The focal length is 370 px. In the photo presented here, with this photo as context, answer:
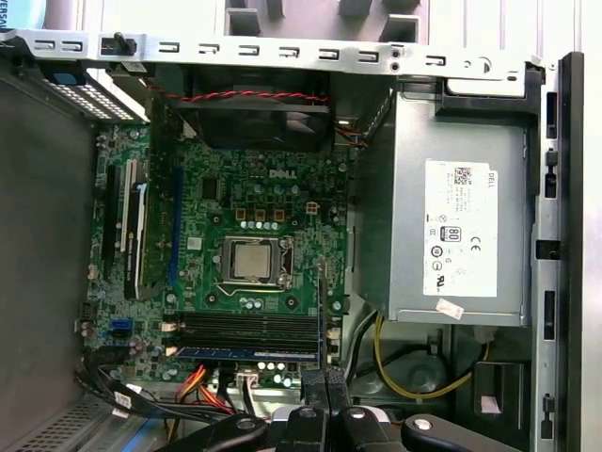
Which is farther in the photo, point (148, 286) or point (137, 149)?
point (137, 149)

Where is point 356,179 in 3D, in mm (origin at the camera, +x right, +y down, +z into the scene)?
(56, -49, 363)

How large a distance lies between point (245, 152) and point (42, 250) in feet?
0.62

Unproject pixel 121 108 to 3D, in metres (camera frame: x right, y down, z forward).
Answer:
(-0.154, -0.105, 0.321)

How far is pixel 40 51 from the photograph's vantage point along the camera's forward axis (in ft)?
0.67

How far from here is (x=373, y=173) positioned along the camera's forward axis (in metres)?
0.28

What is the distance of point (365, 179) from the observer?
12.44 inches

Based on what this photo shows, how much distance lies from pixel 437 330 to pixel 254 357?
0.584 ft

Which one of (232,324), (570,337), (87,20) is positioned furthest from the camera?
(87,20)

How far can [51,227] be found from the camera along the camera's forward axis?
0.995 ft

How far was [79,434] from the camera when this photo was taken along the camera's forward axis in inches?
11.18

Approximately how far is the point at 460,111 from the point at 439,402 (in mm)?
274

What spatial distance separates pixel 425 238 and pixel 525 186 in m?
0.07

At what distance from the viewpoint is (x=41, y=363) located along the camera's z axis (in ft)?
0.98

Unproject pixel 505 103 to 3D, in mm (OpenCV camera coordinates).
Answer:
(116, -71, 208)

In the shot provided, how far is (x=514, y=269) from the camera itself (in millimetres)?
213

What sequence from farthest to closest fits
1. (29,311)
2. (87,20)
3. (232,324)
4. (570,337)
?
(87,20) → (232,324) → (29,311) → (570,337)

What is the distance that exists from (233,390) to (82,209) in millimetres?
215

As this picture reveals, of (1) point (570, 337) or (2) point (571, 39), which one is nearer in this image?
(1) point (570, 337)

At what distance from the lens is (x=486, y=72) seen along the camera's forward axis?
20.6 cm

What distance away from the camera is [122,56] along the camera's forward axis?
8.03 inches

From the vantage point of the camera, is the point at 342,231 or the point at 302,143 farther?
the point at 342,231

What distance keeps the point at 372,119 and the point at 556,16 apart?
0.28 meters
